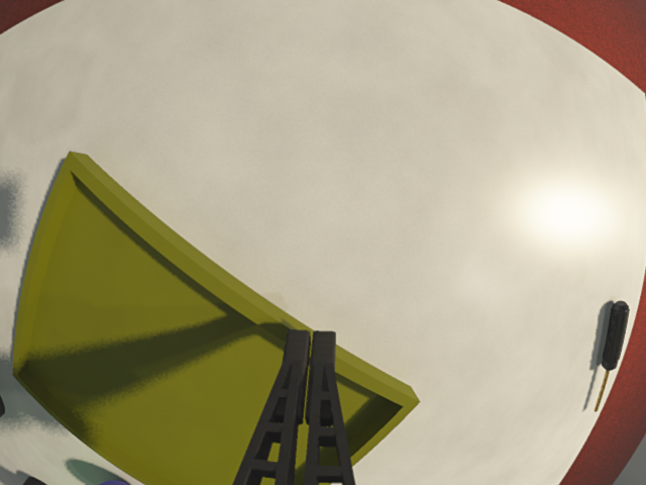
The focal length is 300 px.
the screwdriver seen at [614, 343] camera depth - 5.4 inches
distance camera to the tray seen at [164, 344] - 4.6 inches
pixel [565, 166] to the screwdriver seen at [614, 343] dist - 5.7 inches
sensor-to-pixel [386, 211] distance - 4.7 inches
